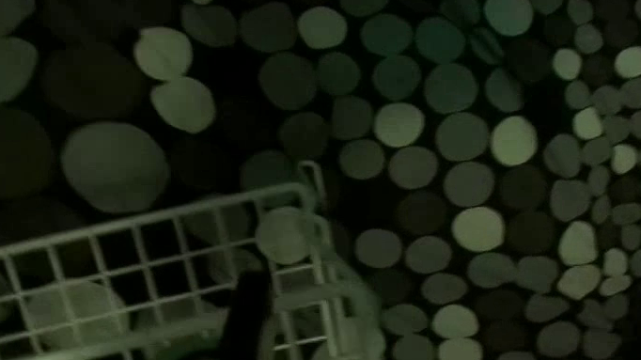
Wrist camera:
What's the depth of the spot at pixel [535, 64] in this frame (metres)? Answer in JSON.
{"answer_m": 0.629}
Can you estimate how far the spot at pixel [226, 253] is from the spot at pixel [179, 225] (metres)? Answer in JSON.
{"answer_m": 0.051}
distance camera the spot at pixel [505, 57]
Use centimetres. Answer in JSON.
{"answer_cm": 62.5}
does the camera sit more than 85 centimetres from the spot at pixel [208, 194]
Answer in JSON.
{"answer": false}
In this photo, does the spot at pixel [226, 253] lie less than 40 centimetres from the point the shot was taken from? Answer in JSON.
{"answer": false}
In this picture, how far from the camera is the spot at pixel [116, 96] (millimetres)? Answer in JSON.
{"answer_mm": 603}
